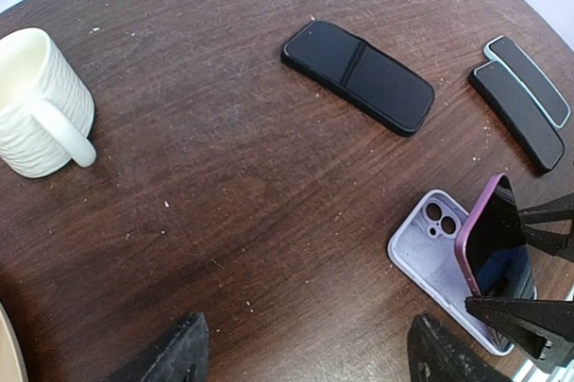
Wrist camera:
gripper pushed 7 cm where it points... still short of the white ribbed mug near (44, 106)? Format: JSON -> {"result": true}
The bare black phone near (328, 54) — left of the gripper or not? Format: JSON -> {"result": false}
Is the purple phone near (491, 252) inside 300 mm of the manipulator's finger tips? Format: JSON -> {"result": true}
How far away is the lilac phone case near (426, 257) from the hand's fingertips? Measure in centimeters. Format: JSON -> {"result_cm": 17.0}
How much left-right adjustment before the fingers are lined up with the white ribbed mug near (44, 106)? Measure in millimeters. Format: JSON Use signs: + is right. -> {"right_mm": -177}
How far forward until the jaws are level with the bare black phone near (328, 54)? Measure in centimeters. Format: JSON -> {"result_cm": 25.0}
